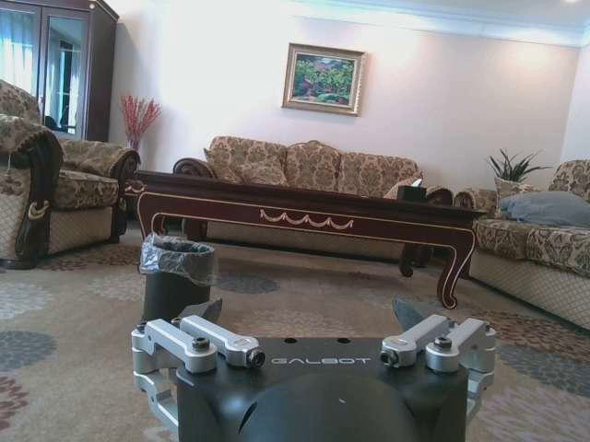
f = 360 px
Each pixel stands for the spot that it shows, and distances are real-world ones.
pixel (336, 38) → pixel (29, 51) length: 2.94 m.
straight-line distance pixel (336, 99) to pixel (575, 261): 2.72 m.
pixel (378, 61)–pixel (68, 122) distance: 3.14 m.
pixel (575, 261) depth estimate: 1.58 m.
